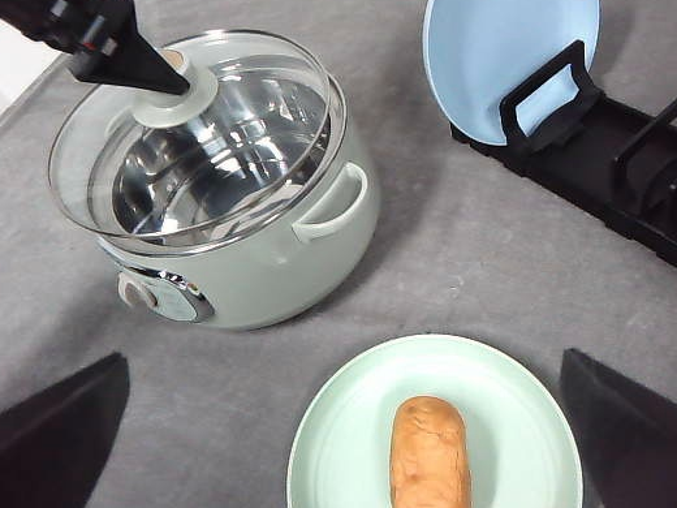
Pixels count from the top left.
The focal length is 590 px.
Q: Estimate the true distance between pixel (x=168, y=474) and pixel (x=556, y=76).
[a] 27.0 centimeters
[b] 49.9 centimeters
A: [b]
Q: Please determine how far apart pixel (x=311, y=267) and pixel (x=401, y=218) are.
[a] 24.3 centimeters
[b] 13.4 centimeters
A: [b]
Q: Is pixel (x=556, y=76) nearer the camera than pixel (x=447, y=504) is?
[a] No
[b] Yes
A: [a]
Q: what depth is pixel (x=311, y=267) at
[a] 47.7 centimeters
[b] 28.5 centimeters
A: [a]
